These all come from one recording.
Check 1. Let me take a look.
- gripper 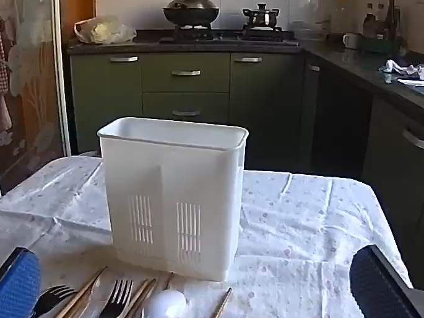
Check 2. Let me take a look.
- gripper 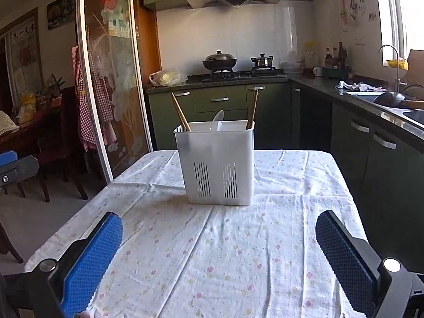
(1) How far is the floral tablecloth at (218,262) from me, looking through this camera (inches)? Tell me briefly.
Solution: Along the camera's viewing axis, the floral tablecloth at (218,262) is 13.1 in out.
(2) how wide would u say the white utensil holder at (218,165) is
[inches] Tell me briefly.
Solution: Side to side, the width of the white utensil holder at (218,165) is about 5.4 in.
